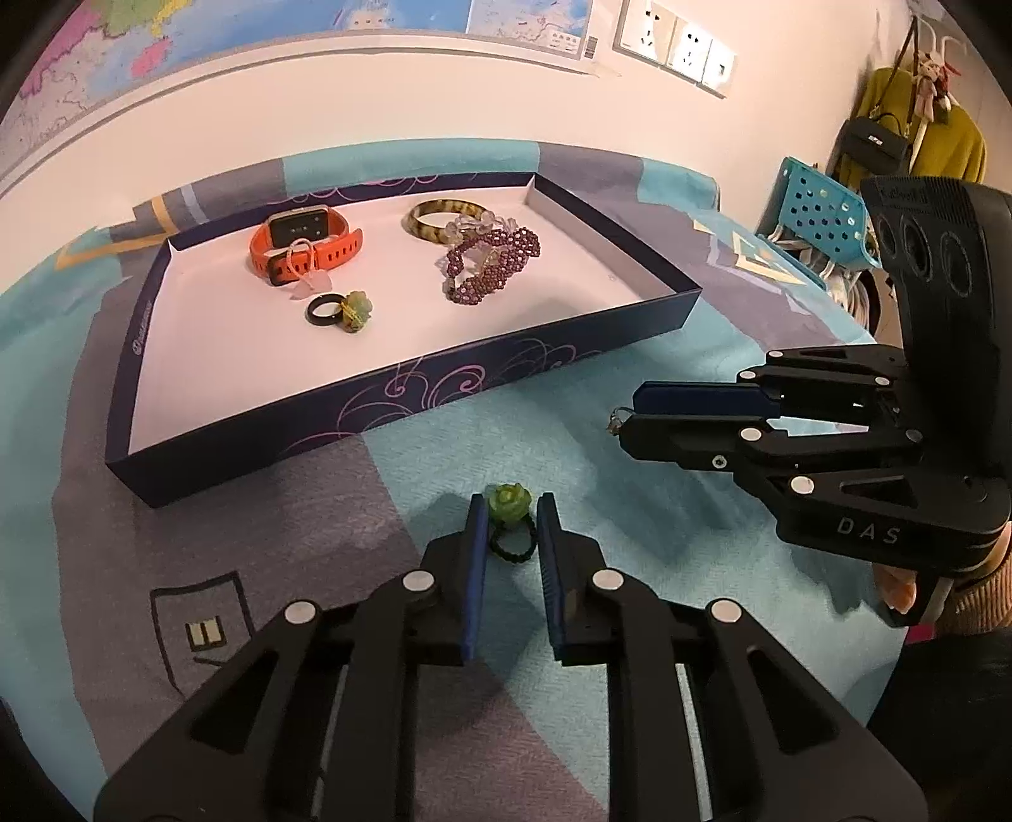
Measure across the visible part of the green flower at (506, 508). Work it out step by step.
Actual size ~ 1.4 cm
Endpoints: (500, 522), (519, 484)
Apparent size = sqrt((519 - 500)**2 + (522 - 484)**2) = 42 px
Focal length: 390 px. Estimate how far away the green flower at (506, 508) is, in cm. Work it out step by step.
Distance = focal length * actual size / apparent size = 390 * 1.4 / 42 = 13.0 cm
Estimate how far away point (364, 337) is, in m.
0.172
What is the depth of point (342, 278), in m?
0.199
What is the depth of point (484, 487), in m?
0.137
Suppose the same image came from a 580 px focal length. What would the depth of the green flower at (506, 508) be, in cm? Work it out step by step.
Distance = focal length * actual size / apparent size = 580 * 1.4 / 42 = 19.3 cm
